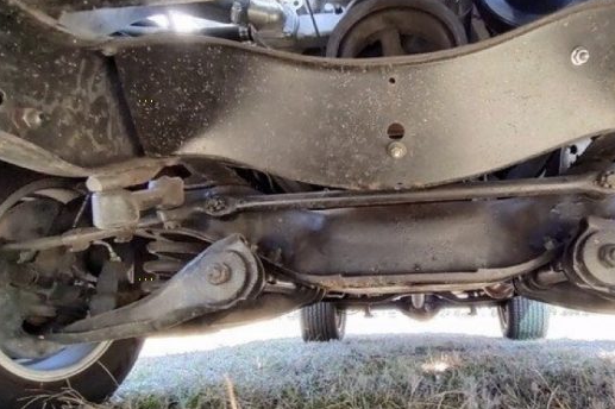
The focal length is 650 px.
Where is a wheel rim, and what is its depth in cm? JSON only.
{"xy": [5, 308], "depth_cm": 115.0}
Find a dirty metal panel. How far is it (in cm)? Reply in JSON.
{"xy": [415, 96], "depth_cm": 84.5}
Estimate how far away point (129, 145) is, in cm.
91.4
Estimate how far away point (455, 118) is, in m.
0.849
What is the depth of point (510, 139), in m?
0.858
